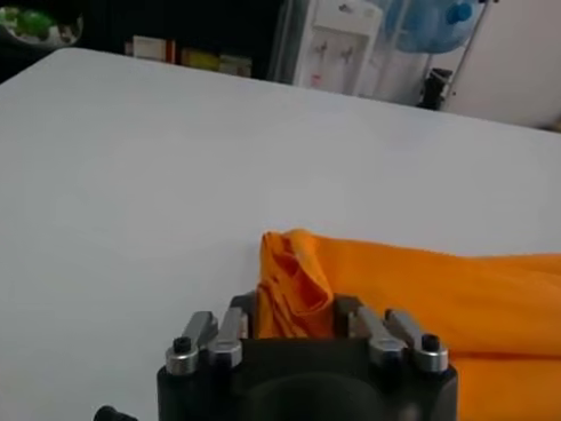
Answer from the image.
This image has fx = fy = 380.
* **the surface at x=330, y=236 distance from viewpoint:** 0.31 m
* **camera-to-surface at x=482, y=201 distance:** 0.42 m
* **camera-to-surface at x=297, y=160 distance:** 0.41 m
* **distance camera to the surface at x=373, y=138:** 0.50 m
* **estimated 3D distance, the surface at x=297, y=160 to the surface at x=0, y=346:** 0.30 m
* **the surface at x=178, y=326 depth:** 0.21 m
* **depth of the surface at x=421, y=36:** 1.49 m
